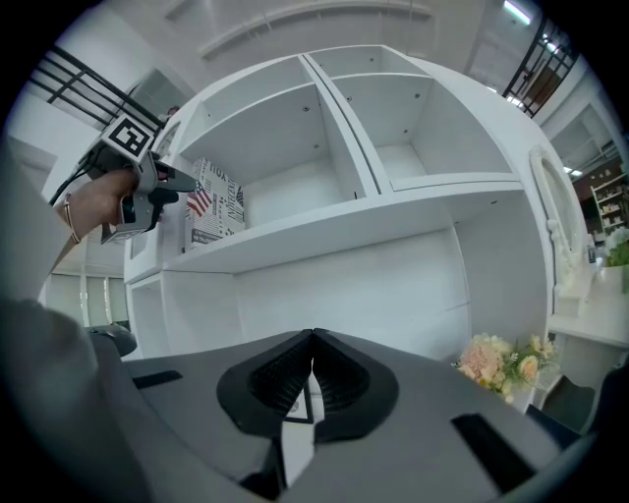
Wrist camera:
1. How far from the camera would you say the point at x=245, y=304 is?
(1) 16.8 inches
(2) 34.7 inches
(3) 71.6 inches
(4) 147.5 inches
(1) 16.8 inches
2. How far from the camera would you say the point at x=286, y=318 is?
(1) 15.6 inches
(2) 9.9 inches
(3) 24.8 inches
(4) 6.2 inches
(1) 15.6 inches
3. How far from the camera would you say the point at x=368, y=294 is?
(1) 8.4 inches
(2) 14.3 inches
(2) 14.3 inches
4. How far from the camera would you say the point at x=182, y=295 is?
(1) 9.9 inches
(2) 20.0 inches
(1) 9.9 inches
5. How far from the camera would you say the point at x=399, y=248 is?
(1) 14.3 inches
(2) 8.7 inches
(1) 14.3 inches
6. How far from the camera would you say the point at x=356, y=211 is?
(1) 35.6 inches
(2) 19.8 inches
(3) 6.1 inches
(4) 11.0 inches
(3) 6.1 inches
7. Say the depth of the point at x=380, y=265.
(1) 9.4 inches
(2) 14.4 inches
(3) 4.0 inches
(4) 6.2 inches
(2) 14.4 inches
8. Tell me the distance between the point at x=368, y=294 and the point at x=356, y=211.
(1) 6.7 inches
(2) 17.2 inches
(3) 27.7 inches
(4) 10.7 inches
(4) 10.7 inches
